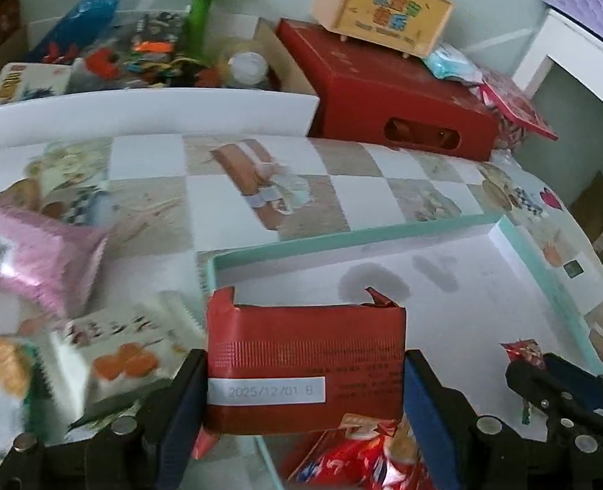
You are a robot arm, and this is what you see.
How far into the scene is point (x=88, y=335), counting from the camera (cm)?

14.9 cm

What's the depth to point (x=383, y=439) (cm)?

13.4 cm

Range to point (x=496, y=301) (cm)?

28.0 cm

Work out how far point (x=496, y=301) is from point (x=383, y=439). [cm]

20.3 cm

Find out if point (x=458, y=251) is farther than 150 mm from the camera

yes

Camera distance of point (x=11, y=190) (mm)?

203 mm

